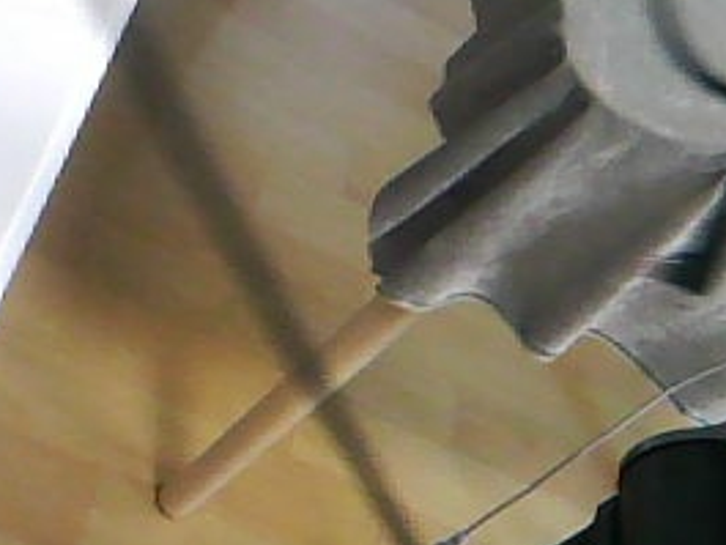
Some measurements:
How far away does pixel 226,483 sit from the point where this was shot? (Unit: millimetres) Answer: 1489
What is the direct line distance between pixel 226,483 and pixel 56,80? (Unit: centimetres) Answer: 86
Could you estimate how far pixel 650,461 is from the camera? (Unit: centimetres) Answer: 52
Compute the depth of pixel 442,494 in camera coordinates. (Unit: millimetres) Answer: 1745
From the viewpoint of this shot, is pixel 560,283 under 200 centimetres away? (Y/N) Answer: Y
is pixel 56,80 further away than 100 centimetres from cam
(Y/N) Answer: N
